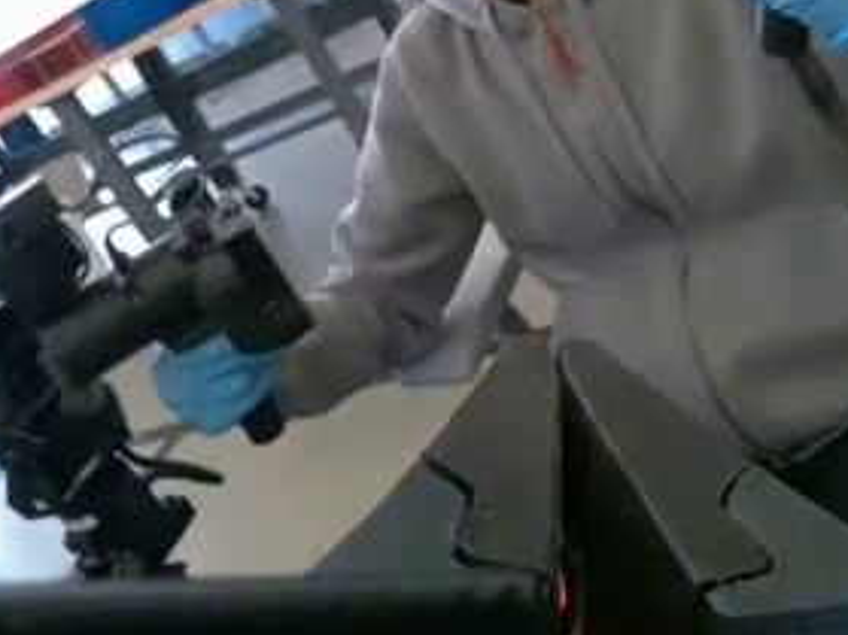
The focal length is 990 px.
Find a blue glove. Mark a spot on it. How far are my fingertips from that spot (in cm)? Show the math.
Where the fingertips would meet: at (548, 373), depth ≈ 11.0 cm
Blue glove: at (211, 378), depth ≈ 62.4 cm
Ahead = object depth − fingertip depth = 62.4 − 11.0 = 51.4 cm
Right of the fingertips ≈ -16.6 cm
Down from the fingertips ≈ 9.3 cm
Straight-line distance = √(ahead² + right² + down²) = √(51.4² + (-16.6)² + 9.3²) = 54.8 cm
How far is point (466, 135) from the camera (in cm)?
73.6
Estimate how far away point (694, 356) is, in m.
0.735
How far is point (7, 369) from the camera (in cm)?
64.0
